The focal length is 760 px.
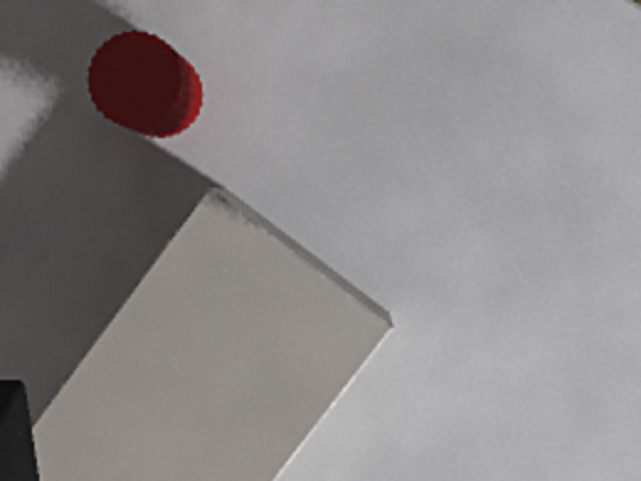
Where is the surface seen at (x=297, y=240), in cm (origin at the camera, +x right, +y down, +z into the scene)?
(-0.7, 0.0, 21.0)

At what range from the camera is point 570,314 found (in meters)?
0.207

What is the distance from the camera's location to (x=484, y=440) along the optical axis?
210 millimetres

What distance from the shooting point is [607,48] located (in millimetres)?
205

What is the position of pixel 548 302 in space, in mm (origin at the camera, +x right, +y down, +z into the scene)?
(61, 16, 208)

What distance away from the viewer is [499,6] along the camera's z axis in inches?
8.09

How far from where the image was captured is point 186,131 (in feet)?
0.692

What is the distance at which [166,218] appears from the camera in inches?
8.34

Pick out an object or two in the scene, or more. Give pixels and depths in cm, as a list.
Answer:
- cap [144,85]: 18.5 cm
- block [191,408]: 18.2 cm

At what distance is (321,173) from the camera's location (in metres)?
0.209

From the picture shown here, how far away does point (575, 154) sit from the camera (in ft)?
0.676
